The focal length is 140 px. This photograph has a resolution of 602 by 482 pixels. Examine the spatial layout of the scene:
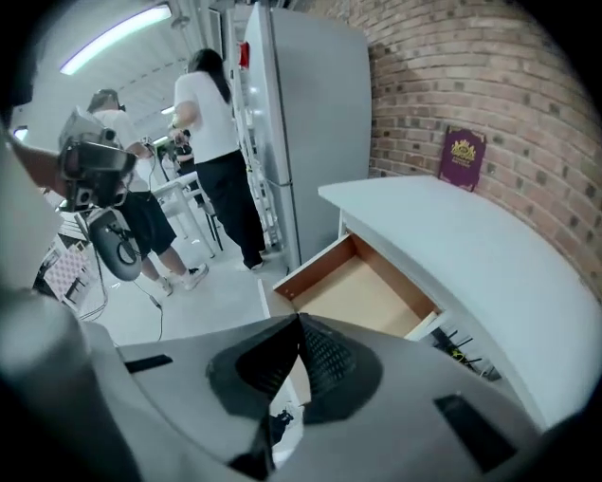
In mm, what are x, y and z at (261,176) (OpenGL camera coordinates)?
(-308, 505, -1037)

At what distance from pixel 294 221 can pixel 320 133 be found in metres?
0.447

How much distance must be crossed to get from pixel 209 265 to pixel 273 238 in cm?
67.4

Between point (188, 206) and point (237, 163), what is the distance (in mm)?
615

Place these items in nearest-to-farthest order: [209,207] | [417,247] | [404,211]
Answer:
1. [417,247]
2. [404,211]
3. [209,207]

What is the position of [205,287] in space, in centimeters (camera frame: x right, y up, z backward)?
(-77.9, -38.1, -101.0)

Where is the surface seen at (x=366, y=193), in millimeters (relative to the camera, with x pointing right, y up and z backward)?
(154, 113, -314)

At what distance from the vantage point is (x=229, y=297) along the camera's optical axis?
0.952 meters

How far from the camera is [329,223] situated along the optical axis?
2.836ft

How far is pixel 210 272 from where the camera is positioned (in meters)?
1.138

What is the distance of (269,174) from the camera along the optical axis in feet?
2.424

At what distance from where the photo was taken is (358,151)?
671mm

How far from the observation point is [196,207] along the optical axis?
2294 mm

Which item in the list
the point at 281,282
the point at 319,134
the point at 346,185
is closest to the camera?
the point at 346,185

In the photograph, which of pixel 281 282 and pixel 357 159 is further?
pixel 357 159

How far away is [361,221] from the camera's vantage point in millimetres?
229

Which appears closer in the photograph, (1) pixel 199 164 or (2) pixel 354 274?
(2) pixel 354 274

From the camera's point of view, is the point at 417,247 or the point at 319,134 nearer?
the point at 417,247

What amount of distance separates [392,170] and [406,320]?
2.462 feet

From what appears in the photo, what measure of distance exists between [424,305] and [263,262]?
1.157 metres

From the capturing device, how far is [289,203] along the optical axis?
0.688 m

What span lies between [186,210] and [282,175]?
3.017 feet

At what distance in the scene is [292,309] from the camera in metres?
0.424
